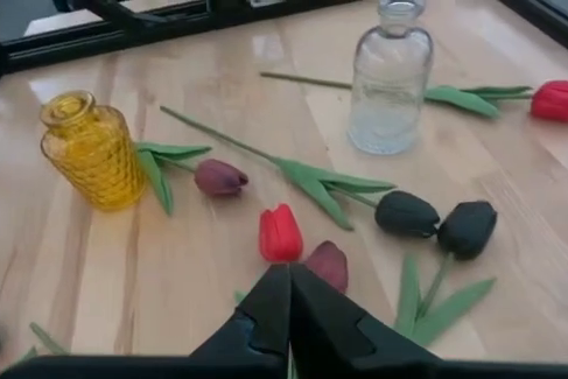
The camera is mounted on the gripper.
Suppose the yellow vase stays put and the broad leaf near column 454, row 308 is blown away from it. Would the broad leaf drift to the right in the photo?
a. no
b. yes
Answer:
b. yes
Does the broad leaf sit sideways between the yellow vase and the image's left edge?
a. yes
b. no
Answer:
b. no
